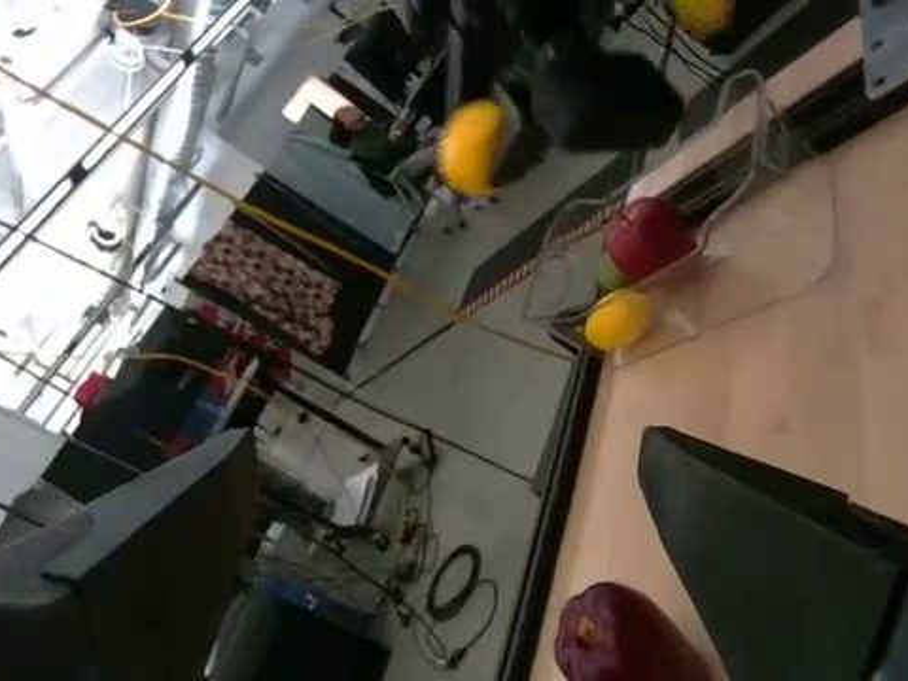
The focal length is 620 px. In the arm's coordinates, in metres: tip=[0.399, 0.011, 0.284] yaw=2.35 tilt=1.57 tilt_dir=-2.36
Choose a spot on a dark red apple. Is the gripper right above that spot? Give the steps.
Dark red apple: pixel (619, 642)
Spot straight below the gripper: right of the picture
Offset right in the picture ≈ -0.108 m
Offset up in the picture ≈ 0.162 m
Picture right, in the arm's axes = (cos(yaw), sin(yaw)) = (cos(2.35), sin(2.35)) = (-0.703, 0.711)
Picture up, in the arm's axes = (-sin(yaw), cos(yaw)) = (-0.711, -0.703)
Move = offset right × picture right + offset up × picture up = -0.108 × (-0.703, 0.711) + 0.162 × (-0.711, -0.703) = (-0.039, -0.191) m
New position = tip + move = (0.399, 0.011) + (-0.039, -0.191) = (0.360, -0.180) m
Distance to move = √((-0.039)² + (-0.191)²) = 0.195 m
Lined up (within 0.02 m)? 0.195 ≥ 0.02, so no
